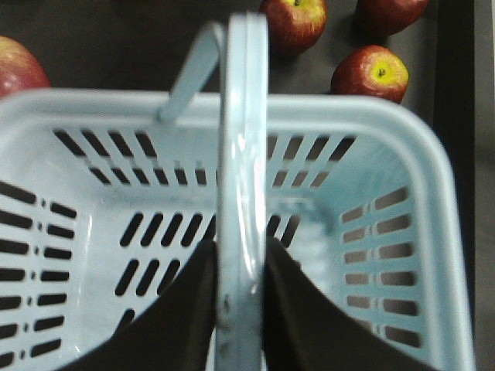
<question>Would a gripper entering from the left border of the photo reach the basket at column 116, row 182 sooner than one entering from the right border?</question>
<answer>yes</answer>
<question>Would the test x > width / 2 evaluate to true for the basket at column 116, row 182?</question>
<answer>no</answer>
